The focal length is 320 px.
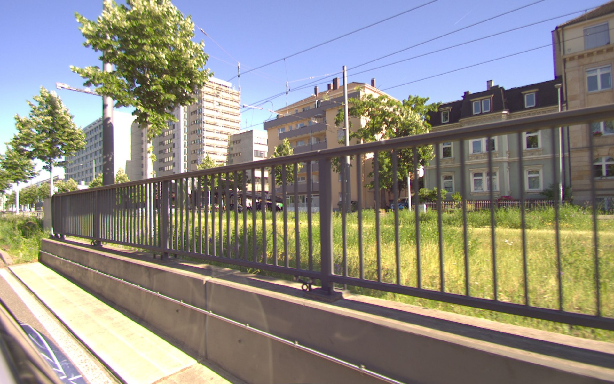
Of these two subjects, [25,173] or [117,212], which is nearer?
[117,212]

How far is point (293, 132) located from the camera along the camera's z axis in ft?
160

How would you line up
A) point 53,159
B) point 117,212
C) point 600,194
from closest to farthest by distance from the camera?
point 117,212 < point 53,159 < point 600,194

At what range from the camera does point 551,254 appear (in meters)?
5.20

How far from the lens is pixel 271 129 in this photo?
178ft

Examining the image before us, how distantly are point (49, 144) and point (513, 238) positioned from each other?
17.3 metres

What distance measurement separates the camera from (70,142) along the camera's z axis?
14296 mm

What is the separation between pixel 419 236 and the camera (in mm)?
6259

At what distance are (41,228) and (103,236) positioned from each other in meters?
4.86

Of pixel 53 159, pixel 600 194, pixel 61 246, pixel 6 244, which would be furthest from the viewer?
pixel 600 194

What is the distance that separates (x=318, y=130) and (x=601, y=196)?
30.9 metres

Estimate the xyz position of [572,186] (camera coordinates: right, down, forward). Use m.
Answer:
(1.17, -0.02, 1.37)

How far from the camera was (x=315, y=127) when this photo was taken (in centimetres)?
4576

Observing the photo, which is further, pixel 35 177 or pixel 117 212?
pixel 35 177

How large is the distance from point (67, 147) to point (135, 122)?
9141 millimetres

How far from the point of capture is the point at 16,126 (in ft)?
41.7

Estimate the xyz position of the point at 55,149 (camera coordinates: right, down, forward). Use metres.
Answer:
(-10.93, -1.79, 14.15)

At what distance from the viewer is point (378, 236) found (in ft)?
24.3

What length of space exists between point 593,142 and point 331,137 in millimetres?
26949

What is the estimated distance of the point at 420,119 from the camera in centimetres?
1699

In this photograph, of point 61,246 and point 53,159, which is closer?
point 61,246

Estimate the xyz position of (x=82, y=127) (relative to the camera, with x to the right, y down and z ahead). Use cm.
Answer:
(-1022, -286, 1483)

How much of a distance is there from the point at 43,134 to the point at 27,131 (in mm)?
489
